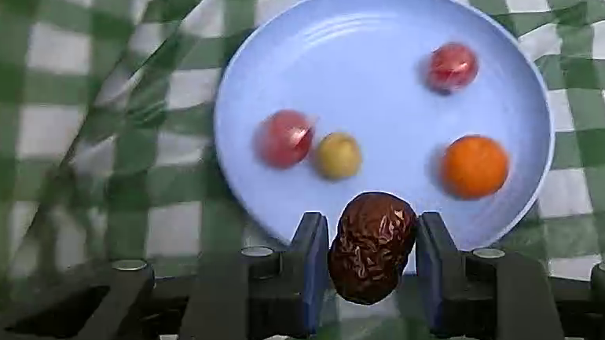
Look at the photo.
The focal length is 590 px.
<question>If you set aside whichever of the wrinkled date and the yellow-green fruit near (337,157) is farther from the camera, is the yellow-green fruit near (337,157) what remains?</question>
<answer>No.</answer>
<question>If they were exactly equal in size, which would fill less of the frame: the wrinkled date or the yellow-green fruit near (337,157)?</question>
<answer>The yellow-green fruit.</answer>
